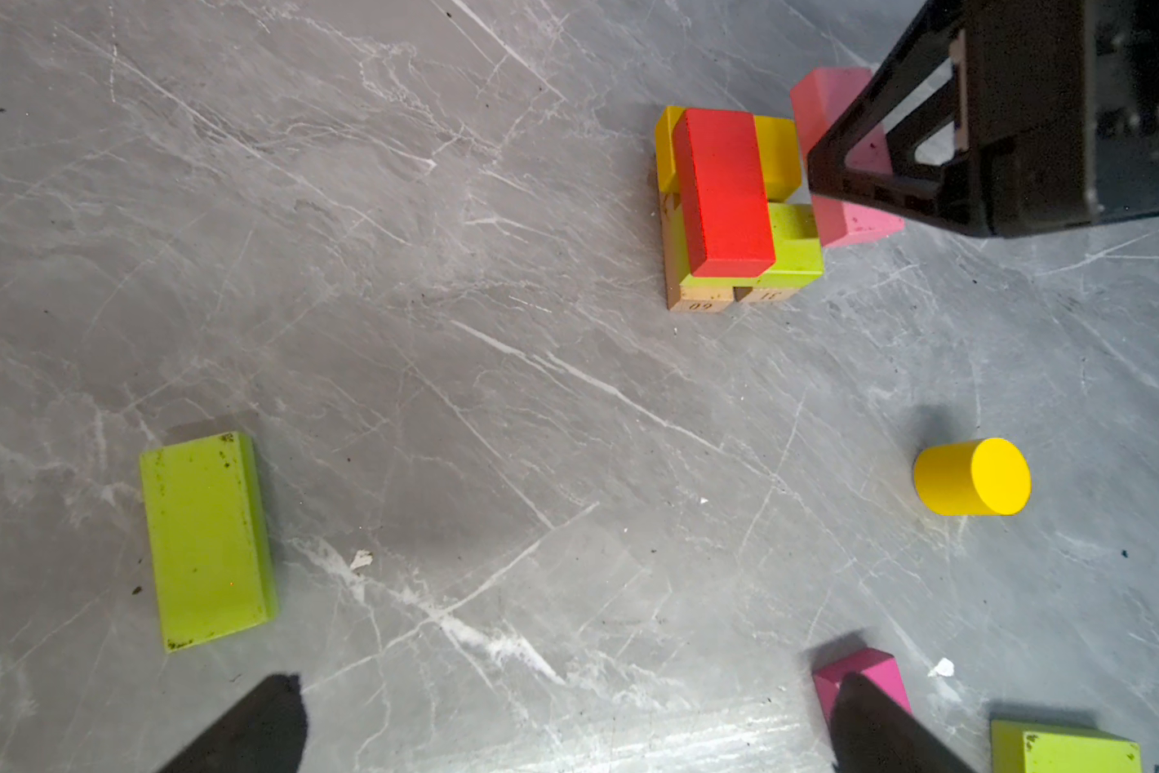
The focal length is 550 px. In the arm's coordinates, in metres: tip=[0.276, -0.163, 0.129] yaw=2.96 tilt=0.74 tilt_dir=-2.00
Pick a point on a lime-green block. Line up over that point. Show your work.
Lime-green block: at (198, 477)
Spot straight below the gripper: (494, 617)
Offset right in the image ≈ -0.099 m
Offset up in the image ≈ 0.046 m
Image right, in the arm's axes = (cos(yaw), sin(yaw)) = (cos(2.96), sin(2.96)) = (-0.984, 0.181)
Image up, in the arm's axes = (-sin(yaw), cos(yaw)) = (-0.181, -0.984)
Move = offset right * image right + offset up * image up = -0.099 * (-0.984, 0.181) + 0.046 * (-0.181, -0.984) = (0.089, -0.063) m
Goal = tip + move = (0.276, -0.163) + (0.089, -0.063) = (0.365, -0.226) m
Length of the move = sqrt(0.089^2 + (-0.063)^2) = 0.109 m
Lined up already (within 0.02 m)? 0.109 >= 0.02, so no
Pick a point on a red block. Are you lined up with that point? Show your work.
Red block: at (726, 219)
Spot straight below the gripper: (494, 617)
Offset right in the image ≈ 0.080 m
Offset up in the image ≈ 0.136 m
Image right, in the arm's axes = (cos(yaw), sin(yaw)) = (cos(2.96), sin(2.96)) = (-0.984, 0.181)
Image up, in the arm's axes = (-sin(yaw), cos(yaw)) = (-0.181, -0.984)
Move = offset right * image right + offset up * image up = 0.080 * (-0.984, 0.181) + 0.136 * (-0.181, -0.984) = (-0.103, -0.119) m
Goal = tip + move = (0.276, -0.163) + (-0.103, -0.119) = (0.173, -0.282) m
Length of the move = sqrt((-0.103)^2 + (-0.119)^2) = 0.157 m
Lined up (within 0.02 m)? 0.157 >= 0.02, so no
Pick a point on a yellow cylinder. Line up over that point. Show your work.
Yellow cylinder: at (971, 477)
Spot straight below the gripper: (494, 617)
Offset right in the image ≈ 0.192 m
Offset up in the image ≈ 0.047 m
Image right, in the arm's axes = (cos(yaw), sin(yaw)) = (cos(2.96), sin(2.96)) = (-0.984, 0.181)
Image up, in the arm's axes = (-sin(yaw), cos(yaw)) = (-0.181, -0.984)
Move = offset right * image right + offset up * image up = 0.192 * (-0.984, 0.181) + 0.047 * (-0.181, -0.984) = (-0.197, -0.011) m
Goal = tip + move = (0.276, -0.163) + (-0.197, -0.011) = (0.079, -0.174) m
Length of the move = sqrt((-0.197)^2 + (-0.011)^2) = 0.197 m
Lined up already (within 0.02 m)? 0.197 >= 0.02, so no
